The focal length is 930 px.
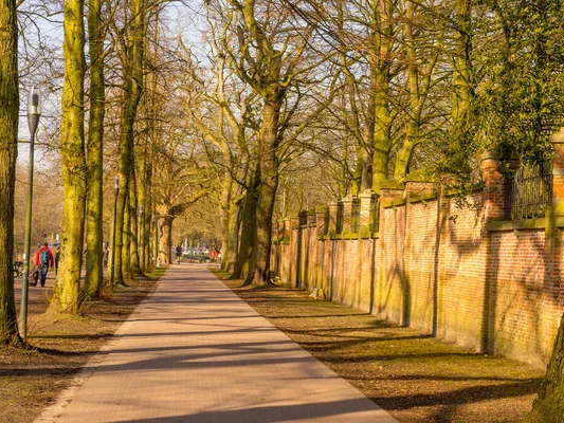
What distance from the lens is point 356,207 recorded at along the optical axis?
2775cm

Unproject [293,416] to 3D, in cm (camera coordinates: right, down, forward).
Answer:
(11, 191, 864)

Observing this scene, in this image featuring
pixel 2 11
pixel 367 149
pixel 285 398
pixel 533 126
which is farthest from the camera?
pixel 367 149

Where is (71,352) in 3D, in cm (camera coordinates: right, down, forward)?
(-304, 204, 1344)

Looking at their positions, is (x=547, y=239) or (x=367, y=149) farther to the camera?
(x=367, y=149)

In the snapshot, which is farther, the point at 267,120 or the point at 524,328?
the point at 267,120

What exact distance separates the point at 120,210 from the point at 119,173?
1482mm

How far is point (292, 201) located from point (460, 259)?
56738mm

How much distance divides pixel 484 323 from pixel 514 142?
3.00 m

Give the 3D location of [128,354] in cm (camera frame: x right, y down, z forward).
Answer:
(-222, 208, 1346)

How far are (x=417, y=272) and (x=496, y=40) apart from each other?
518 centimetres

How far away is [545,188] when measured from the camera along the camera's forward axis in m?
13.5

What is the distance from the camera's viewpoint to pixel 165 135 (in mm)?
47214

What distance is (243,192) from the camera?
49.2 m

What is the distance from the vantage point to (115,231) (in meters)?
28.4

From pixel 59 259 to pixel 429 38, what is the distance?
886cm

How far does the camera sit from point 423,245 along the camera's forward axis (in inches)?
751

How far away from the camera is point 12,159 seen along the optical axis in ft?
40.9

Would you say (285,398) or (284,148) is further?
(284,148)

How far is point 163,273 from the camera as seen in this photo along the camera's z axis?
181ft

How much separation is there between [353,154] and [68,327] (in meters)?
38.7

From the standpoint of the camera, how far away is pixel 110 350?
14.0m

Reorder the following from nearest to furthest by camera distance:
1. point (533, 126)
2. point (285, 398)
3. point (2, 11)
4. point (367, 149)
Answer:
point (285, 398), point (2, 11), point (533, 126), point (367, 149)
